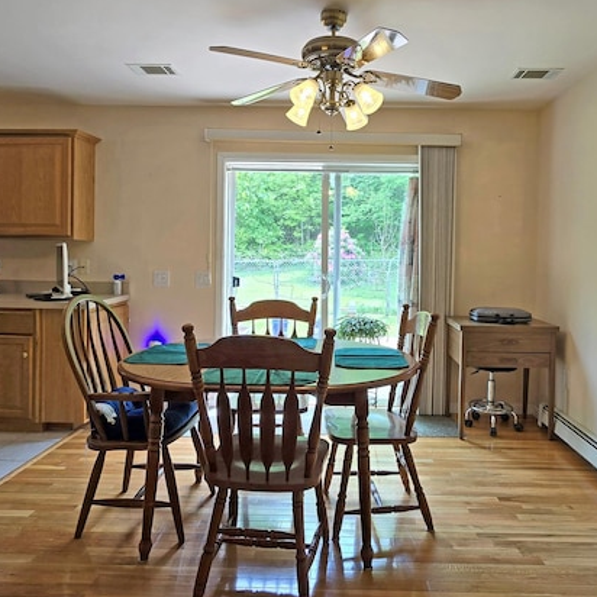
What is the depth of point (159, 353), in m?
2.390
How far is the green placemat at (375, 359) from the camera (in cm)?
237.5
